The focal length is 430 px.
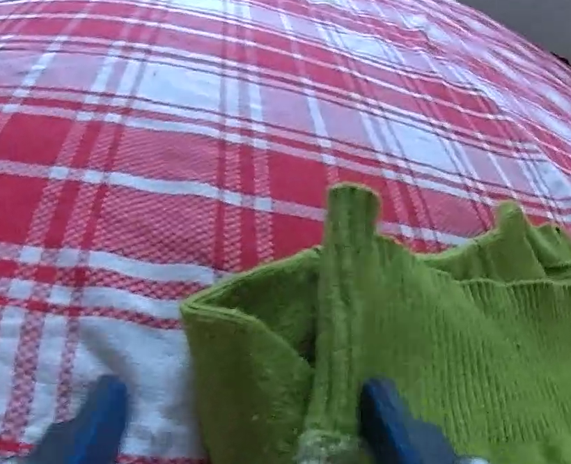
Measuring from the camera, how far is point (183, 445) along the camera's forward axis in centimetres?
10.0

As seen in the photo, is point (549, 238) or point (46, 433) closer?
point (46, 433)

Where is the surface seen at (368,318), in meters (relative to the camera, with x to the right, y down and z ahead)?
(0.024, 0.024, 0.120)

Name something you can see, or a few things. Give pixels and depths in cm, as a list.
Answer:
- red plaid bed (113, 145): 16.4 cm
- green knit sweater (531, 376): 14.8 cm

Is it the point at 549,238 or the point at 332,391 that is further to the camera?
the point at 549,238

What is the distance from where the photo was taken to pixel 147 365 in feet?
0.363

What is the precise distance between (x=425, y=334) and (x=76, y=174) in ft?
0.457

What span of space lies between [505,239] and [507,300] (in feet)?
0.141

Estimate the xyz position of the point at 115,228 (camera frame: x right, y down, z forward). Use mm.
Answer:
(-58, -2, 137)

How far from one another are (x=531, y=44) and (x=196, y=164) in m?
1.352

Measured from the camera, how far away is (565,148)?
1.398ft

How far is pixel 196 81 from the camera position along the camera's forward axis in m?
0.222

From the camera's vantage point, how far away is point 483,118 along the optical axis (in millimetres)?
355

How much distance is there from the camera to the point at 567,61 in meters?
1.501

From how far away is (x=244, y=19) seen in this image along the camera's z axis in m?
0.323

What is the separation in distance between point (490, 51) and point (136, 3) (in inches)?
23.61

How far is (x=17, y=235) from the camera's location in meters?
0.121

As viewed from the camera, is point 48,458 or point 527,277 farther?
point 527,277
